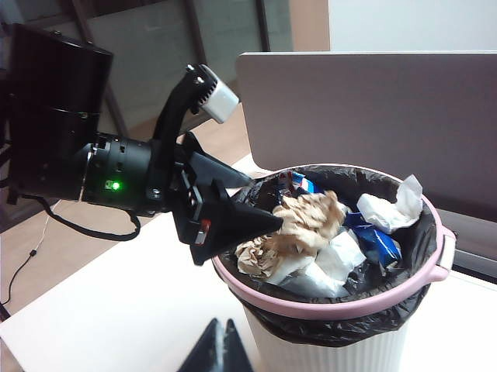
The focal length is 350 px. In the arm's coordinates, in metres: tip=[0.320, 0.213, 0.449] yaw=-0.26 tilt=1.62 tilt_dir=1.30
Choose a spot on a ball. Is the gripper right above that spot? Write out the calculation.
Ball: at (299, 229)
Spot straight below the gripper: below the image
Offset right in the image ≈ 0.025 m
Offset up in the image ≈ 0.212 m
Image right, in the arm's axes = (cos(yaw), sin(yaw)) = (cos(-0.26), sin(-0.26)) = (0.966, -0.257)
Image up, in the arm's axes = (-sin(yaw), cos(yaw)) = (0.257, 0.966)
Move = offset right × image right + offset up × image up = 0.025 × (0.966, -0.257) + 0.212 × (0.257, 0.966) = (0.079, 0.198) m
New position = tip + move = (0.320, 0.213) + (0.079, 0.198) = (0.399, 0.411) m
Distance to move = √(0.079² + 0.198²) = 0.213 m
Lined up (within 0.02 m)? 0.213 ≥ 0.02, so no
